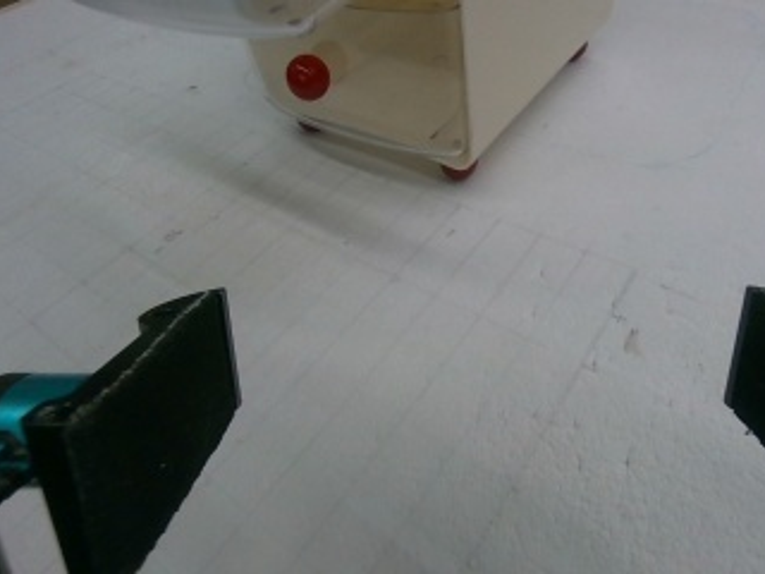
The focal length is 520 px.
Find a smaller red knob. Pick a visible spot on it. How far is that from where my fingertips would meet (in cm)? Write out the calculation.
Where the fingertips would meet: pixel (466, 316), depth ≈ 11.2 cm
Smaller red knob: pixel (307, 72), depth ≈ 20.0 cm
Forward = object depth − fingertip depth = 20.0 − 11.2 = 8.8 cm
Right of the fingertips ≈ -5.4 cm
Down from the fingertips ≈ -8.9 cm
Total distance = √(forward² + right² + down²) = √(8.8² + (-5.4)² + (-8.9)²) = 13.6 cm
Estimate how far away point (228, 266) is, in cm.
21.7
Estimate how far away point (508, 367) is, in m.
0.171
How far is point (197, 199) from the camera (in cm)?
25.0
